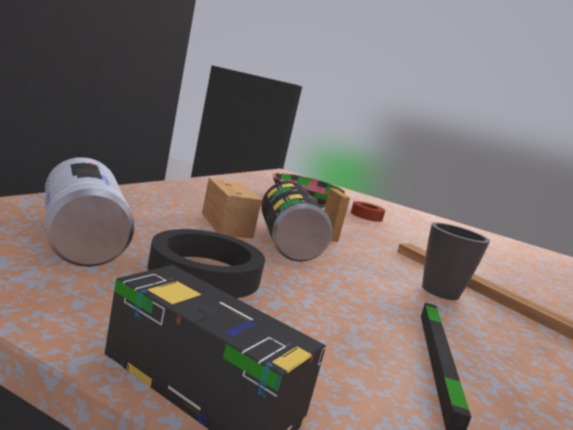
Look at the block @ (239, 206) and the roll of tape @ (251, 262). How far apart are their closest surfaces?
2.6 inches
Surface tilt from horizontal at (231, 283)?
90 deg
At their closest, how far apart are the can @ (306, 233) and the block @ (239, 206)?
0.4 inches
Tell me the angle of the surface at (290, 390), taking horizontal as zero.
90 deg
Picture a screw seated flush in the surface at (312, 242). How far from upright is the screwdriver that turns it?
90 deg
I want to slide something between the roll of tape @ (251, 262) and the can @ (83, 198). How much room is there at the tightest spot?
0.7 inches
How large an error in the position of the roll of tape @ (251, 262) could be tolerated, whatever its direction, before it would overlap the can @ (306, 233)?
1.8 inches
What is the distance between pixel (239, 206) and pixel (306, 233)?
3.5 inches
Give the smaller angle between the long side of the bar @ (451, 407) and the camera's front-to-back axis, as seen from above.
8 deg
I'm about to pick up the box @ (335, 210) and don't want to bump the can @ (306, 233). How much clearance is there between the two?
1.2 inches
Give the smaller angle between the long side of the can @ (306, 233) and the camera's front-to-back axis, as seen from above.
12 deg
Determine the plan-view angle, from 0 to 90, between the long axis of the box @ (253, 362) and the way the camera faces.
60 deg
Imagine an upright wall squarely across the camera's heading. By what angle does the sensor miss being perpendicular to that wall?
76 deg
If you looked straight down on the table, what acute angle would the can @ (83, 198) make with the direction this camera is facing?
29 deg
